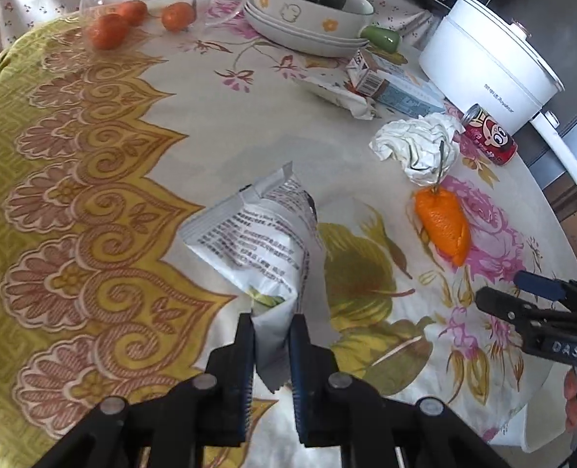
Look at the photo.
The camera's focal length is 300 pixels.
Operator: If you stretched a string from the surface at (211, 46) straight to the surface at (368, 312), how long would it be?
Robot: Looks like 295mm.
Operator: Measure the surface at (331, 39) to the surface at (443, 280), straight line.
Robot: Close to 272mm.
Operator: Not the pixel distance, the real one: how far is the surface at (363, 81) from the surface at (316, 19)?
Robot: That's roughly 87mm.
